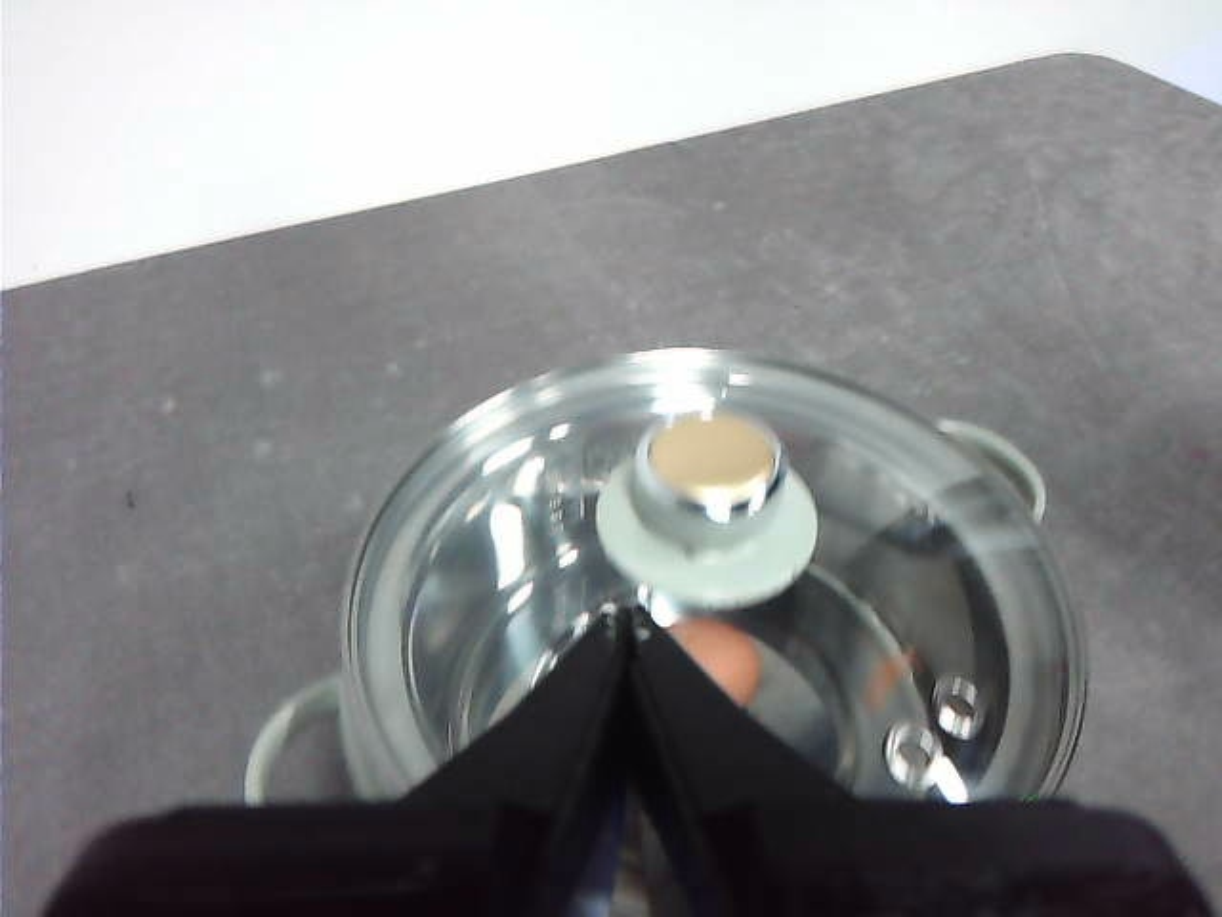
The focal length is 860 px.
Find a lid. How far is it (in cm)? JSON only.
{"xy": [760, 495], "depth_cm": 25.0}
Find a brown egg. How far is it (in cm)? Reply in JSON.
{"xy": [728, 658], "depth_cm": 36.8}
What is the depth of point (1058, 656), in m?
0.278
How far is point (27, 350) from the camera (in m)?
0.624
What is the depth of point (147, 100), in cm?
63.0
